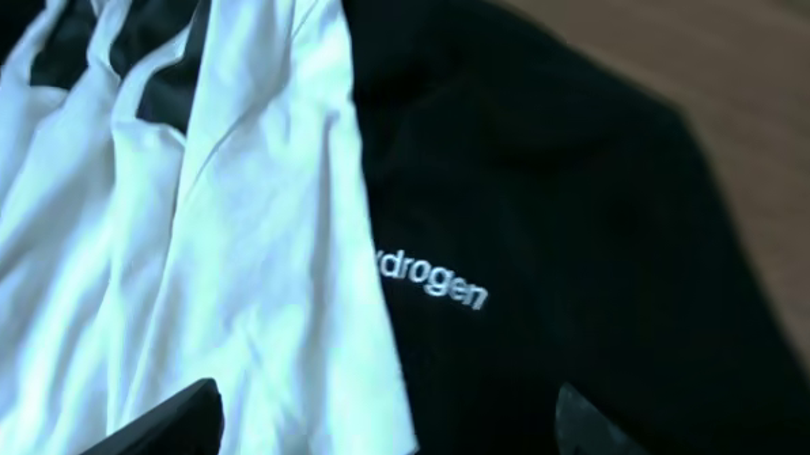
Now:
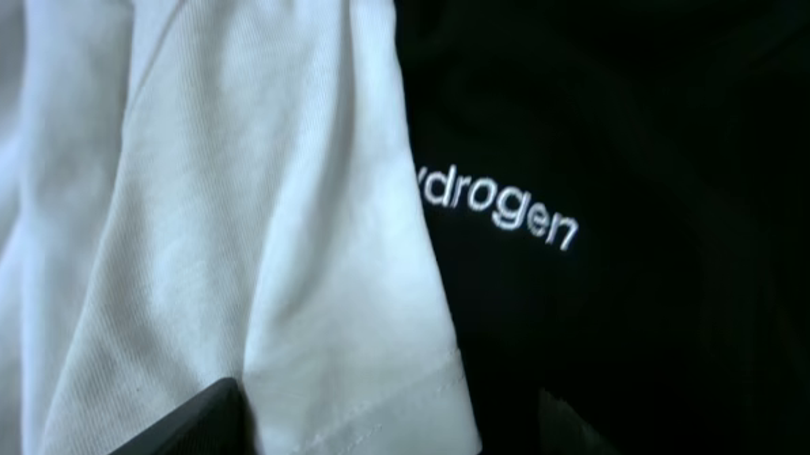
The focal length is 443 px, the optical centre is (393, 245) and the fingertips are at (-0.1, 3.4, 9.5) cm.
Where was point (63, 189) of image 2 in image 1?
[138, 272]
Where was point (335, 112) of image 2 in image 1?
[318, 212]
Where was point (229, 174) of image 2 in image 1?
[246, 260]
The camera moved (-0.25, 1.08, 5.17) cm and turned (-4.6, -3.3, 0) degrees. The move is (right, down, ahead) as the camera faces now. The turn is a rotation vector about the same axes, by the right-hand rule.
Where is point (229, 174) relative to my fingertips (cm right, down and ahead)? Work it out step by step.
In image 1: (246, 260)
Lens distortion: small
Without the rotation = (246, 260) rotated by (4.6, 3.3, 0) degrees = (274, 224)
Parallax in y = 224 − 174 = 50 px
Pixels from centre = 224 − 245 = -21 px
Depth = (focal length × move down − pixels from centre × move ahead) ÷ parallax = (443 × 1.08 − (-21) × 5.17) ÷ 50 = (478.44 − (-108.57)) ÷ 50 = 587.01 ÷ 50 = 11.7 cm
Right of the camera = (x − centre x) × depth ÷ focal length = (229 − 393) × 11.7 ÷ 443 = -4.3 cm
Down from the camera = (y − centre y) × depth ÷ focal length = (174 − 245) × 11.7 ÷ 443 = -1.9 cm
From the fingertips = (right, down, depth) − fingertips = (-4.3, -1.9, 11.7) − (-0.1, 3.4, 9.5) = (-4.2, -5.3, 2.2) cm
Is that point where the fingertips would close? no
